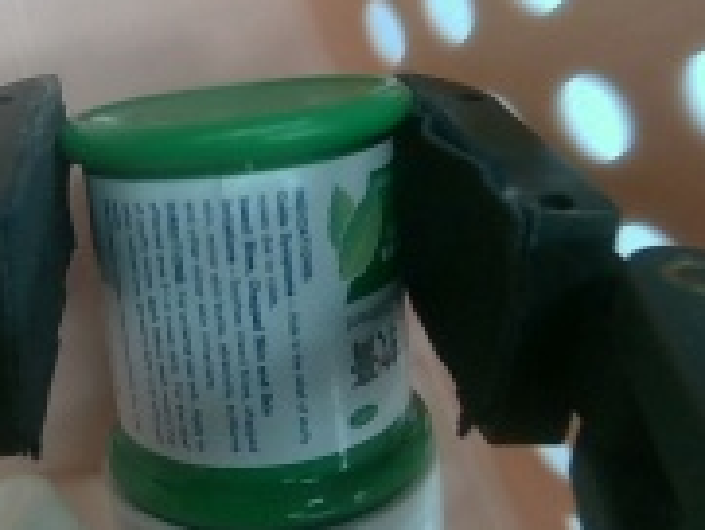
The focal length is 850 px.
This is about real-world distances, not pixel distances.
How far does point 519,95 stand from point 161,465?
54mm

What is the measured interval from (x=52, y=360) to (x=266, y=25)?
0.061m

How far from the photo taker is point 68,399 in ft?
0.362

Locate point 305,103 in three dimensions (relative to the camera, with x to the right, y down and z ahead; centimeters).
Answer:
(-0.5, -1.7, 8.6)

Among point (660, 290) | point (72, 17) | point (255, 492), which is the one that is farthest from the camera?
point (72, 17)

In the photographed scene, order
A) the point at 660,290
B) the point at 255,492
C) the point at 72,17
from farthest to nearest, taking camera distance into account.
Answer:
the point at 72,17, the point at 255,492, the point at 660,290

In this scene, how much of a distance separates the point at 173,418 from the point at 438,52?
5.0 centimetres

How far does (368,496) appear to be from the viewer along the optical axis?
0.306 feet

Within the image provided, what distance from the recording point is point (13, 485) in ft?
0.323

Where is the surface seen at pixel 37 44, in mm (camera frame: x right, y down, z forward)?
(-44, -31, 111)

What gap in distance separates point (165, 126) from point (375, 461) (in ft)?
0.139

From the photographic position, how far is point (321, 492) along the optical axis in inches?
3.59

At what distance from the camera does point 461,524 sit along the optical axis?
143mm

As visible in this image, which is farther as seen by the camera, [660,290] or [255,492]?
[255,492]

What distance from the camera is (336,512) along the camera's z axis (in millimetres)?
92

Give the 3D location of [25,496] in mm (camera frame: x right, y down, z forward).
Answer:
(-39, 28, 97)

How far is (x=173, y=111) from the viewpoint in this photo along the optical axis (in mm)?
89

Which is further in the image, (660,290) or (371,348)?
(371,348)

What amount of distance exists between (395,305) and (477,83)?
0.082 feet

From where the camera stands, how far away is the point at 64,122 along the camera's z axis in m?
0.094

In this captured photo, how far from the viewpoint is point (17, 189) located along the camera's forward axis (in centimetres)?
7.3

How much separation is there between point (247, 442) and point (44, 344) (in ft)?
0.077

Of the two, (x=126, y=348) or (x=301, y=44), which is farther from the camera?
(x=301, y=44)
